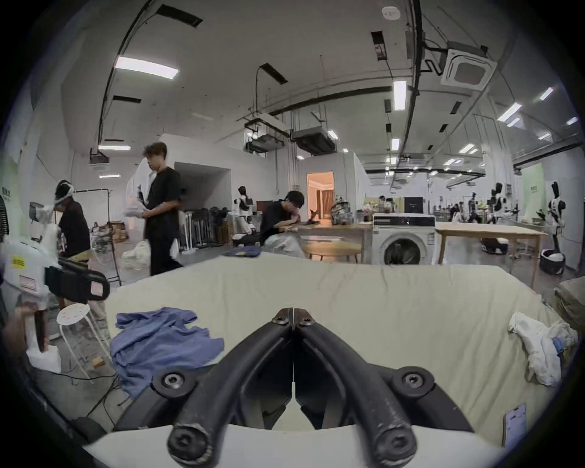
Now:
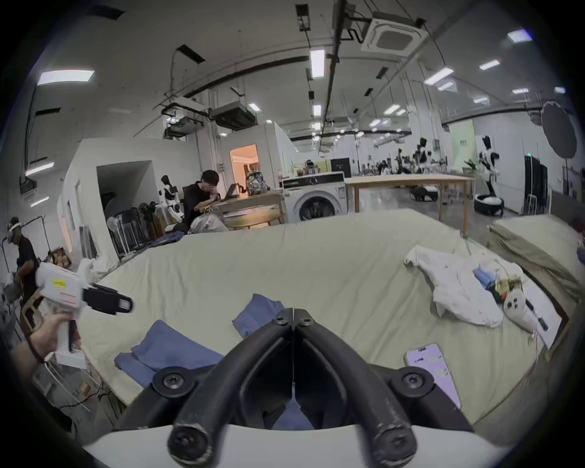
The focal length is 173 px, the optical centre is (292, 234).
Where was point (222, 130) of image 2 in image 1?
[301, 153]
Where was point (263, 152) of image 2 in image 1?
[339, 180]
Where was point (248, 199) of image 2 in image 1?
[331, 228]
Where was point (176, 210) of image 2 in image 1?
[248, 221]
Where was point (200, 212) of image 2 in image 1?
[278, 231]
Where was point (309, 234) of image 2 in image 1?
[412, 283]
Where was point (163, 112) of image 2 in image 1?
[245, 126]
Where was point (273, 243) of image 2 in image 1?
[376, 288]
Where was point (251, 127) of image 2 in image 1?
[330, 154]
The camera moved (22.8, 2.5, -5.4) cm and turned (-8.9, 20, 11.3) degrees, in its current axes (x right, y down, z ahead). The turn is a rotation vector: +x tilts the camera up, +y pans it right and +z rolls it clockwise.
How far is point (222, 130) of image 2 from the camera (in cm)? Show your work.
Match in image 1: (301, 153)
Lens distortion: too large to triangulate
Depth by eye ≈ 590.0 cm
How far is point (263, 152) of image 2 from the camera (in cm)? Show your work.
Match in image 1: (339, 180)
Lens distortion: too large to triangulate
Depth by eye ≈ 608.3 cm
